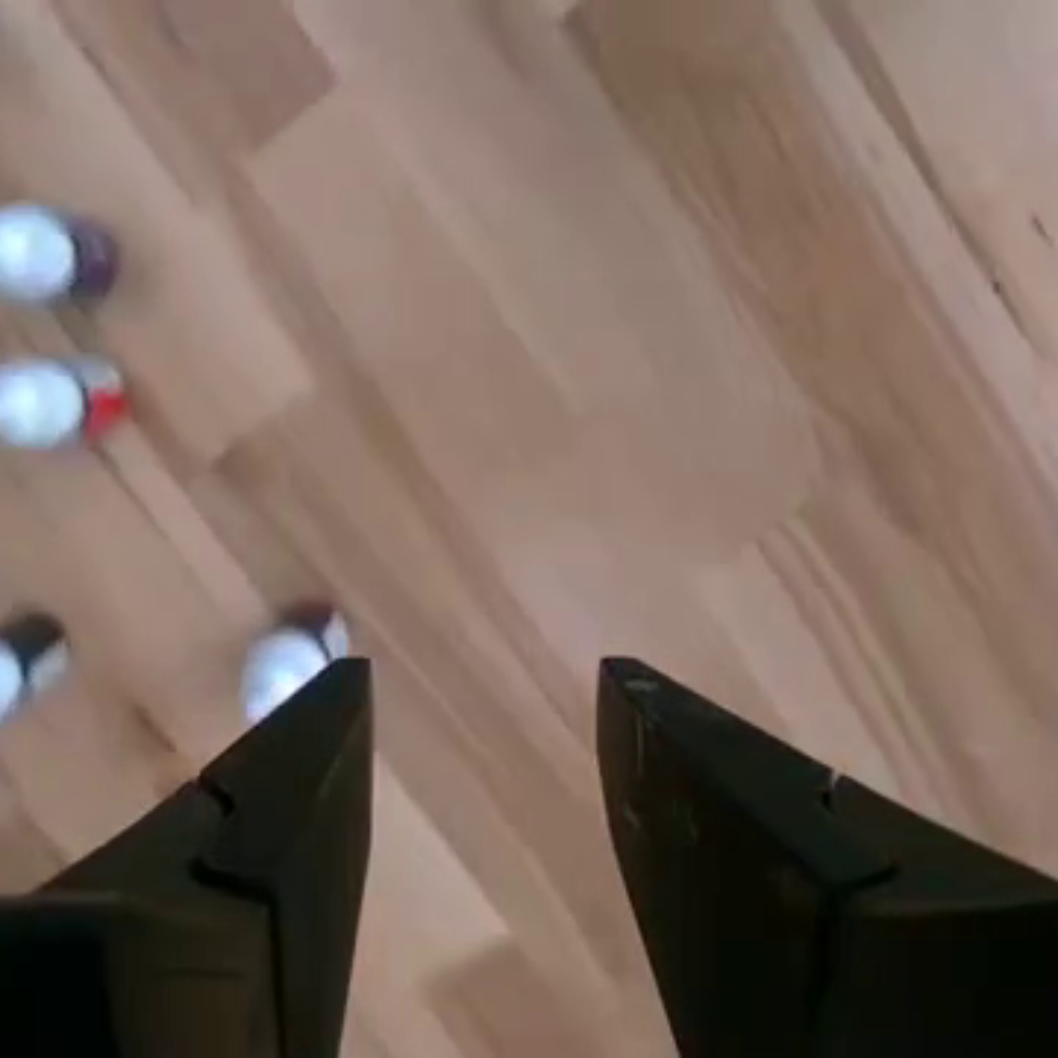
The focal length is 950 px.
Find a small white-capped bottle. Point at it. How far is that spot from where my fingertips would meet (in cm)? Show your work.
Where the fingertips would meet: at (487, 694), depth ≈ 10.9 cm
Small white-capped bottle: at (39, 254), depth ≈ 19.1 cm
Ahead = object depth − fingertip depth = 19.1 − 10.9 = 8.2 cm
Right of the fingertips ≈ -8.2 cm
Down from the fingertips ≈ -7.5 cm
Straight-line distance = √(ahead² + right² + down²) = √(8.2² + (-8.2)² + (-7.5)²) = 13.8 cm
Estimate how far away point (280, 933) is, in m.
0.06
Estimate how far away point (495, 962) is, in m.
0.25
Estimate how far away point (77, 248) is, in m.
0.20
